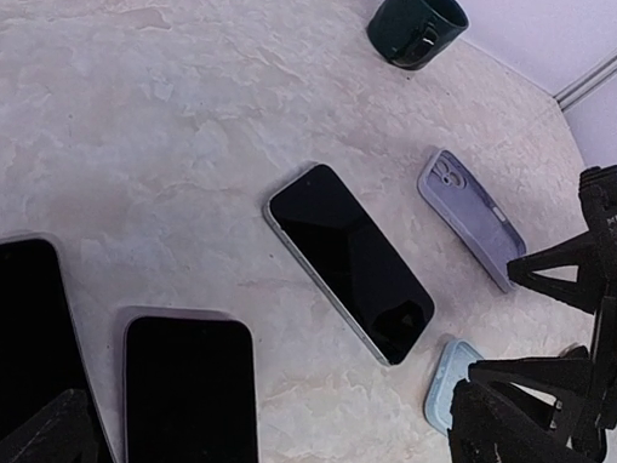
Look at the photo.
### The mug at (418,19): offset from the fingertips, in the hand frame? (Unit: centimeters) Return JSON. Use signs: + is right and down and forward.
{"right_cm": 15.6, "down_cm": -8.3, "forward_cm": 36.8}

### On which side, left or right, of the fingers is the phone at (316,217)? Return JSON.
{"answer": "right"}

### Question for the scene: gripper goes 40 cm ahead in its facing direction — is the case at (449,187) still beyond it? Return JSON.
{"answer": false}

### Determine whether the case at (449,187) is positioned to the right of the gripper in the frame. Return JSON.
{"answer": true}

